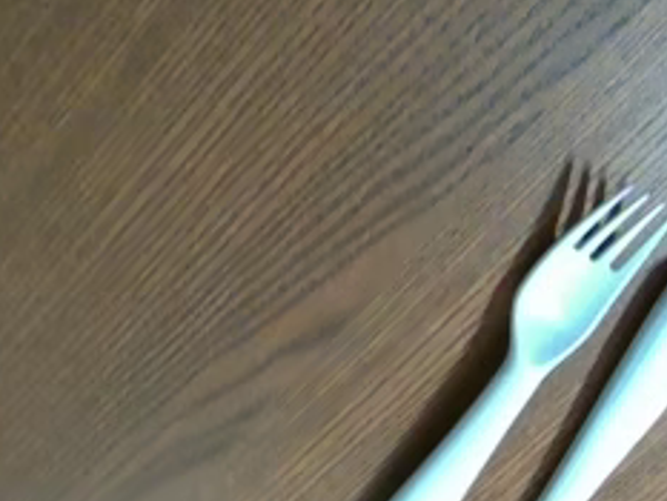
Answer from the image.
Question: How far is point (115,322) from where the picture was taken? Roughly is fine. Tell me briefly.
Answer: 0.26 m or so.

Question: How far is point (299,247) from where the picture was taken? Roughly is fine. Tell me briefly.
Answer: 0.26 m or so.

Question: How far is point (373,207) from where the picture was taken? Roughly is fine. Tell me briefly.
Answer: 0.25 m or so.

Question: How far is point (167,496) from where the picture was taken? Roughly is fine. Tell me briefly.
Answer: 0.28 m or so.

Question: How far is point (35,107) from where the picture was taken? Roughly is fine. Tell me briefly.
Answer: 0.24 m or so.

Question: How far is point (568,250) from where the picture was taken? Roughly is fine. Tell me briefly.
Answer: 0.26 m or so.

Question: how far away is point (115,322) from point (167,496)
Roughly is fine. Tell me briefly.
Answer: Around 0.06 m.

